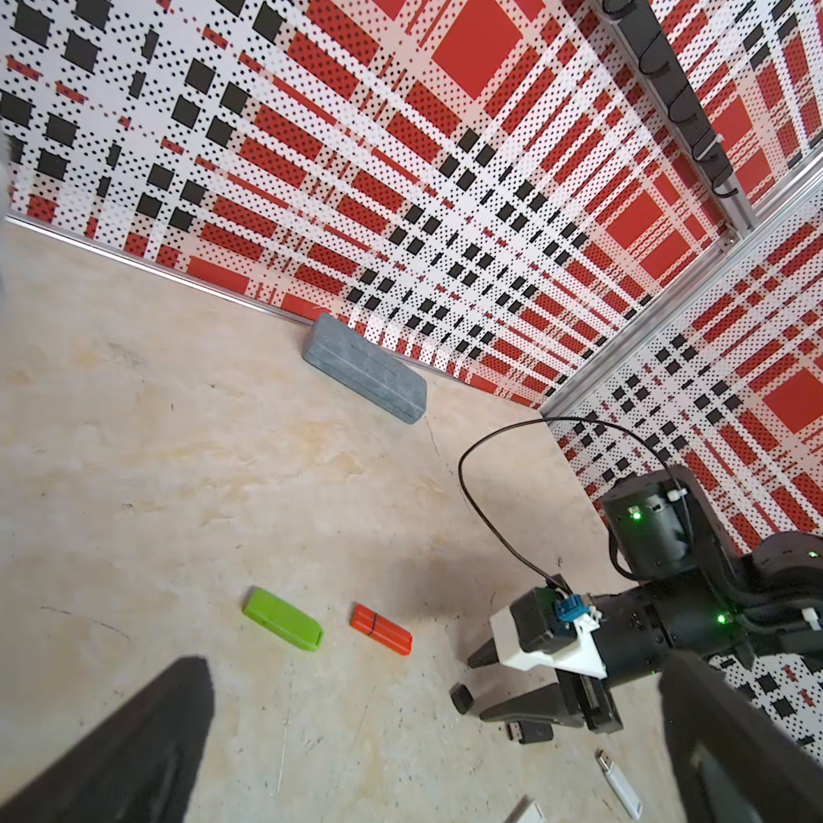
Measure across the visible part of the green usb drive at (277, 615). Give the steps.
True size ≈ 5.8 cm
Opposite edges: (249, 598), (320, 642)
Apparent size = √((320 − 249)² + (642 − 598)²) = 84 px
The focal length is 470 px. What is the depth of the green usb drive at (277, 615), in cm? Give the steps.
Distance from the camera = focal length × true size ÷ apparent size = 470 × 5.8 ÷ 84 = 32.5 cm
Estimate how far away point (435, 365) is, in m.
0.80
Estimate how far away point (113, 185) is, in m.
0.46
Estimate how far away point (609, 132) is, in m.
0.59
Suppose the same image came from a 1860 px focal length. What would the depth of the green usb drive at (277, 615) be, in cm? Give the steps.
Distance from the camera = focal length × true size ÷ apparent size = 1860 × 5.8 ÷ 84 = 128.4 cm
